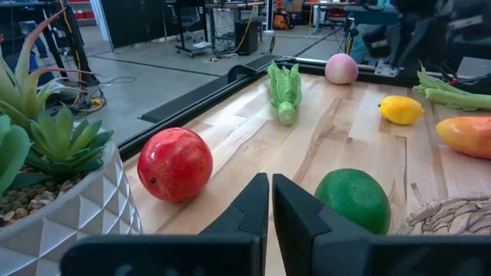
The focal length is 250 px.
**Considering the gripper fingers open to 0.034 meters, is the apple too wide to fit between them? Yes or no?**
Yes.

**In the photo, is the apple further right or further left than the lime?**
left

